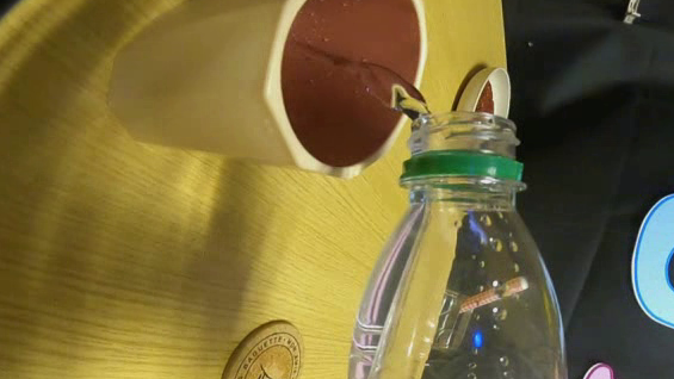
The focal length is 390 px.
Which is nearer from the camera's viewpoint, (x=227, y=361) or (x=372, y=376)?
(x=372, y=376)

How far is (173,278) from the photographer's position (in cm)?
21.0

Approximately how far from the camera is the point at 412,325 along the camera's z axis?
0.09m

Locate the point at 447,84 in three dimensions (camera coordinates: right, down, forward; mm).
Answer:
(136, -170, 503)

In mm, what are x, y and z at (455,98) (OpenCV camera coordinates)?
(154, -155, 530)

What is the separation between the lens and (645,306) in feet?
1.57

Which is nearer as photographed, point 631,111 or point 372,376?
point 372,376

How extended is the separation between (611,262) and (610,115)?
0.38 meters

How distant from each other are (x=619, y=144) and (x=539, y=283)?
0.75 m

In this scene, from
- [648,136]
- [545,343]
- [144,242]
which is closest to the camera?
[545,343]

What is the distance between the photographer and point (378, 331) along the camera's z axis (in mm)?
90

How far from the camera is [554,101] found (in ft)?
2.43

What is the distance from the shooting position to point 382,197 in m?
0.42

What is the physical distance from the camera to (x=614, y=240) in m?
0.56

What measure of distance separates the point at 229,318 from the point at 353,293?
16.0 centimetres

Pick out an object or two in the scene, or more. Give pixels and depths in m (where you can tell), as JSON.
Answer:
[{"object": "bench", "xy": [67, 328]}, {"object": "coaster", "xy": [261, 373], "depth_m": 0.258}, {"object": "clear bottle", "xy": [456, 376]}, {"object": "cup", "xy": [258, 72]}]

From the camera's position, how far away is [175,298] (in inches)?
8.27

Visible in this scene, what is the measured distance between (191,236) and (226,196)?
0.04m
